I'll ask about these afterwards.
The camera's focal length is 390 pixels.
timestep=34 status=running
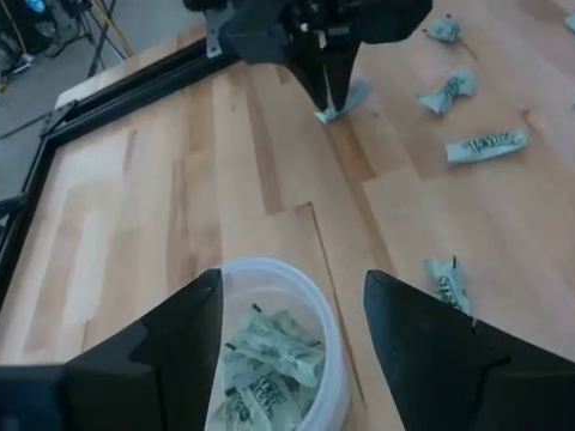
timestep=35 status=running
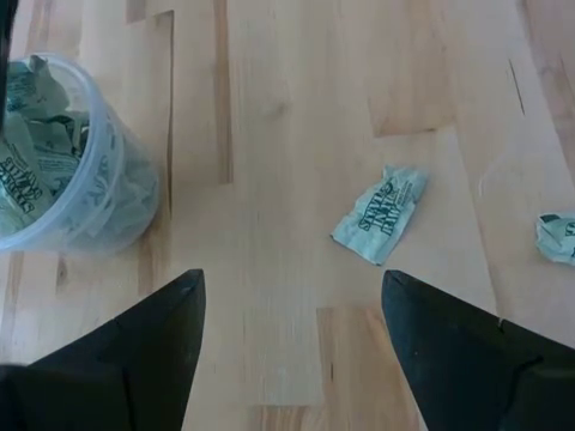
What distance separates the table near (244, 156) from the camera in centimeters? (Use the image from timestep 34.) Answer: 40.3
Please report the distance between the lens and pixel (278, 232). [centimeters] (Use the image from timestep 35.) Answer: 22.6
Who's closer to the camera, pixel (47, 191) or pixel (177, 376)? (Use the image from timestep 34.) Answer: pixel (177, 376)
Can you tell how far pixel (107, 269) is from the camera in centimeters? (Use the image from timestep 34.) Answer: 37.6
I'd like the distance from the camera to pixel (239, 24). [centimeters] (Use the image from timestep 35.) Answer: 27.6
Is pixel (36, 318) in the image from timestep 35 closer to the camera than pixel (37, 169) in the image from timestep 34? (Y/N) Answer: Y
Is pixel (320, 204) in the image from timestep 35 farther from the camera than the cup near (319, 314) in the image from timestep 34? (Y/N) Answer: Y
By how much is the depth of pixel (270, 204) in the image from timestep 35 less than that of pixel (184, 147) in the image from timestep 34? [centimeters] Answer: 21.9
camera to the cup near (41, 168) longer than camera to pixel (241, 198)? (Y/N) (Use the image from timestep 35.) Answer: N
